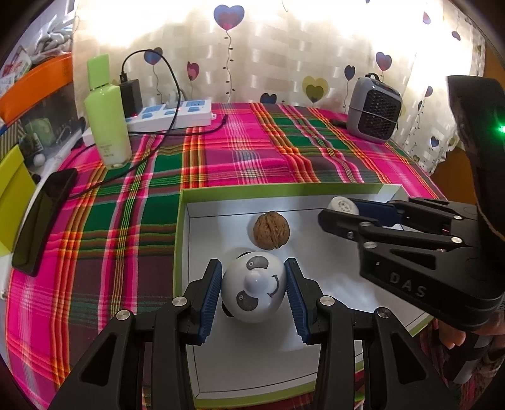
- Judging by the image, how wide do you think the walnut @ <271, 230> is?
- I'd say 2.9 cm.
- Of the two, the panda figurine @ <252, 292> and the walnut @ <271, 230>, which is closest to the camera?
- The nearer one is the panda figurine.
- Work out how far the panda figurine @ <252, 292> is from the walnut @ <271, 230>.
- It comes to 5.5 cm.
